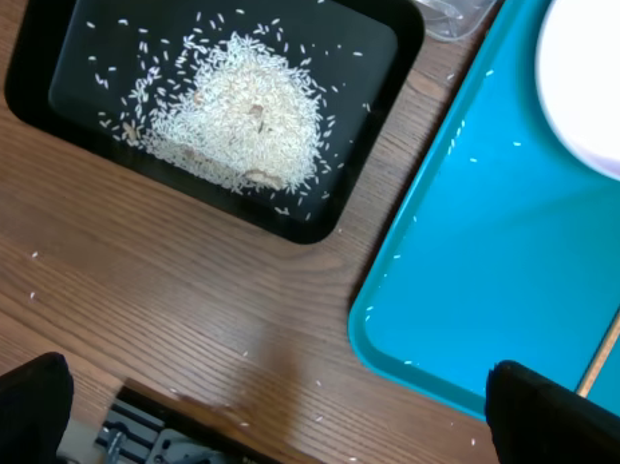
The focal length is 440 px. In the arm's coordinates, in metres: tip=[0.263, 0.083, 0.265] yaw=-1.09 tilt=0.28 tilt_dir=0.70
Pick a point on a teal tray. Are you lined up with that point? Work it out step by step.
Teal tray: pixel (522, 234)
Where the gripper would land: (300, 209)
Offset right in the picture ≈ 0.180 m
Offset up in the picture ≈ -0.017 m
Picture right, in the arm's axes = (cos(yaw), sin(yaw)) = (cos(-1.09), sin(-1.09)) = (0.462, -0.887)
Picture up, in the arm's axes = (-sin(yaw), cos(yaw)) = (0.887, 0.462)
Move = offset right × picture right + offset up × picture up = 0.180 × (0.462, -0.887) + (-0.017) × (0.887, 0.462) = (0.068, -0.168) m
Goal = tip + move = (0.263, 0.083) + (0.068, -0.168) = (0.331, -0.085) m
Distance to move = √(0.068² + (-0.168)²) = 0.181 m
Lined up (within 0.02 m)? 0.181 ≥ 0.02, so no
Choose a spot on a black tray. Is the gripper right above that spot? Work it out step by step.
Black tray: pixel (367, 20)
Where the gripper would land: (300, 209)
Offset right in the picture ≈ 0.048 m
Offset up in the picture ≈ 0.144 m
Picture right, in the arm's axes = (cos(yaw), sin(yaw)) = (cos(-1.09), sin(-1.09)) = (0.462, -0.887)
Picture up, in the arm's axes = (-sin(yaw), cos(yaw)) = (0.887, 0.462)
Move = offset right × picture right + offset up × picture up = 0.048 × (0.462, -0.887) + 0.144 × (0.887, 0.462) = (0.150, 0.024) m
Goal = tip + move = (0.263, 0.083) + (0.150, 0.024) = (0.413, 0.107) m
Distance to move = √(0.150² + 0.024²) = 0.152 m
Lined up (within 0.02 m)? 0.152 ≥ 0.02, so no
